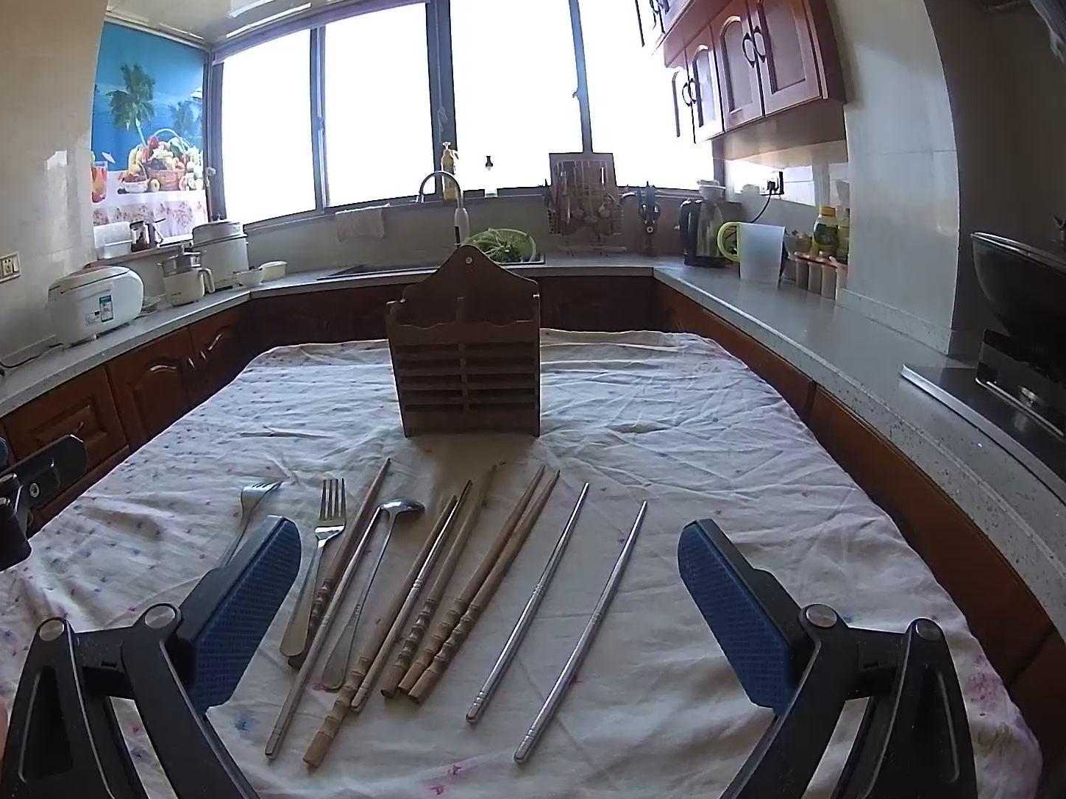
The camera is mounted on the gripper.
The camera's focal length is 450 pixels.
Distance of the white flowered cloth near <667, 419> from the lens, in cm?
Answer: 45.5 cm
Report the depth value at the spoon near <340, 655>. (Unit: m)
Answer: 0.210 m
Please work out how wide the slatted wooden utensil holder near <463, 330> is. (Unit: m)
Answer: 0.142 m
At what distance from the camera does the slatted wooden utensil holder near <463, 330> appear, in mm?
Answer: 419 mm
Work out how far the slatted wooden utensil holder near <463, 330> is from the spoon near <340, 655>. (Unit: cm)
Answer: 29.6 cm
